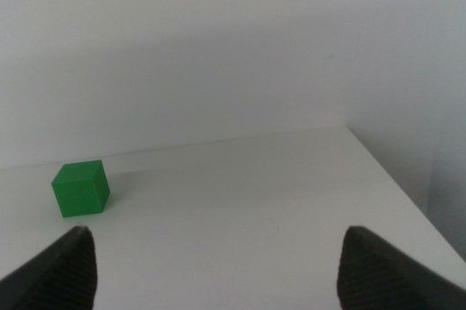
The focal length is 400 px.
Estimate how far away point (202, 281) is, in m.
0.364
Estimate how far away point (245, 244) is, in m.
0.400
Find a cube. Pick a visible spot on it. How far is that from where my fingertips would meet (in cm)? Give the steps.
Where the fingertips would meet: at (218, 256), depth ~ 11.9 cm
Cube: at (80, 184), depth ~ 48.7 cm
Ahead = object depth - fingertip depth = 48.7 - 11.9 = 36.8 cm
Right of the fingertips ~ -14.6 cm
Down from the fingertips ~ 1.2 cm
Straight-line distance = sqrt(ahead**2 + right**2 + down**2) = sqrt(36.8**2 + (-14.6)**2 + 1.2**2) = 39.6 cm
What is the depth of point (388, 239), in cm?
38.6
